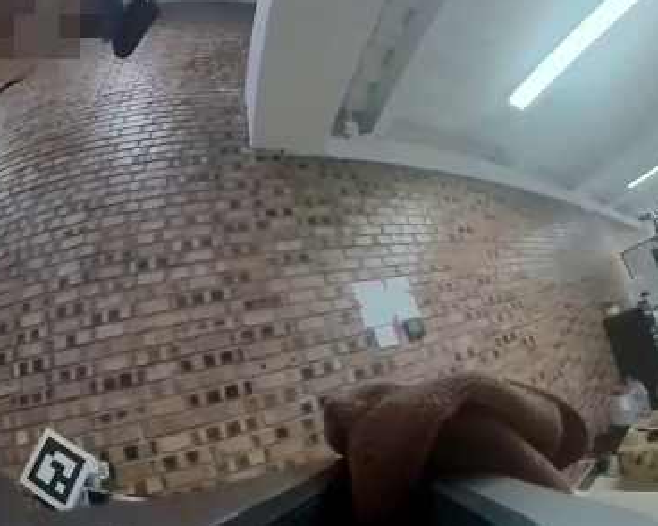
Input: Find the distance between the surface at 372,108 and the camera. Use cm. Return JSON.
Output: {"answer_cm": 175.2}
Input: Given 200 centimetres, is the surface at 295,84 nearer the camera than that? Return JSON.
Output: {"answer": true}
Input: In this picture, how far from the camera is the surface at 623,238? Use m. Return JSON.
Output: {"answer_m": 2.987}
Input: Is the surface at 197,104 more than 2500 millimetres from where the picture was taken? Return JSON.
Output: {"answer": false}
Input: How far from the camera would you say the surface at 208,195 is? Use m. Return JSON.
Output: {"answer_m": 1.256}
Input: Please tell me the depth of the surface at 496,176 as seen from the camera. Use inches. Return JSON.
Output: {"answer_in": 82.1}
